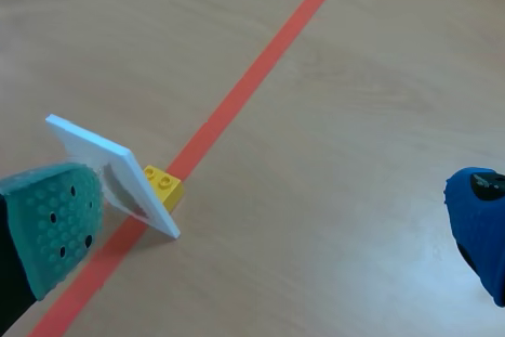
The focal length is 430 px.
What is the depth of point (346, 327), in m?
0.305
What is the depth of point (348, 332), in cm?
30.4
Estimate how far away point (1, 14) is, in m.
0.458
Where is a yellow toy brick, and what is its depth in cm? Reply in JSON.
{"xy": [169, 188], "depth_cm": 33.6}
